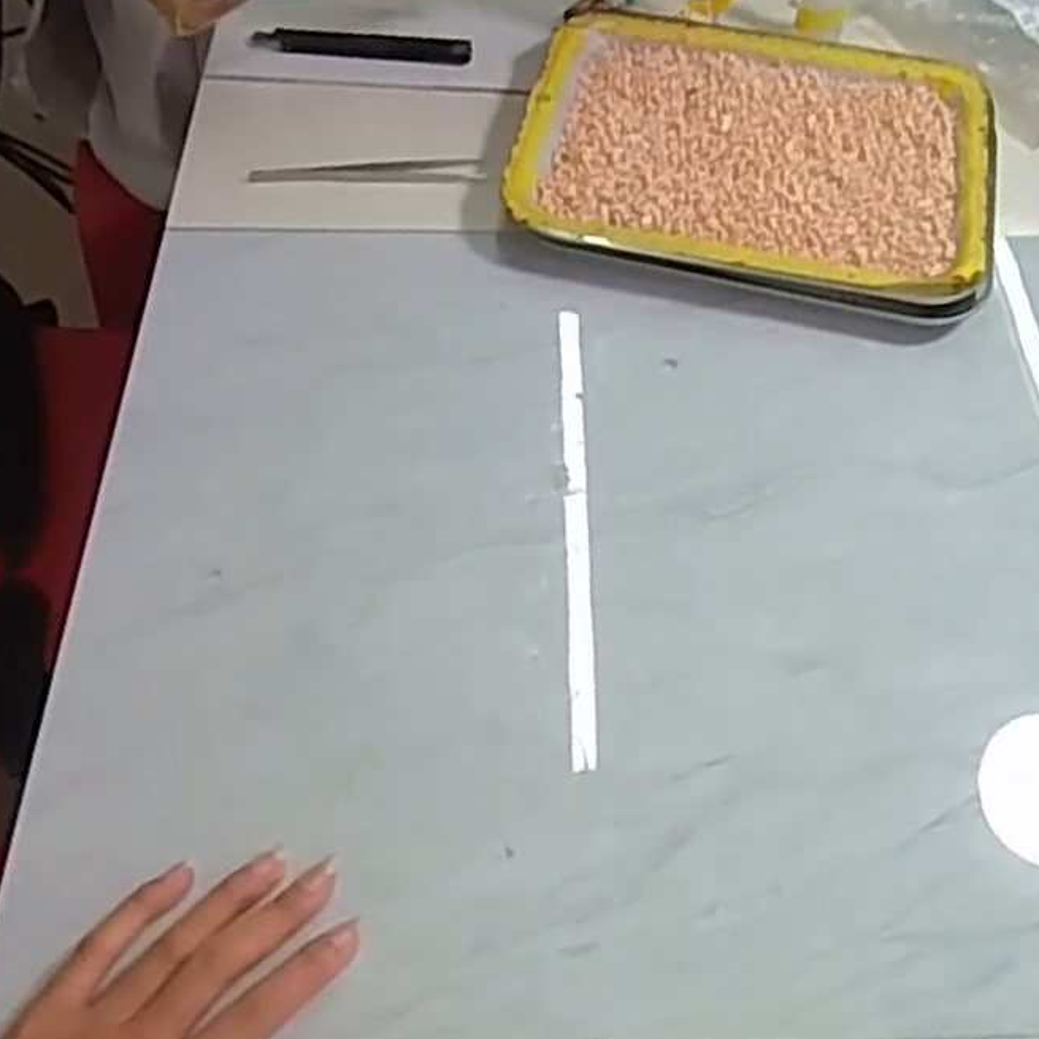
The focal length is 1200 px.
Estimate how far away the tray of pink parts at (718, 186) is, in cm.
67.1
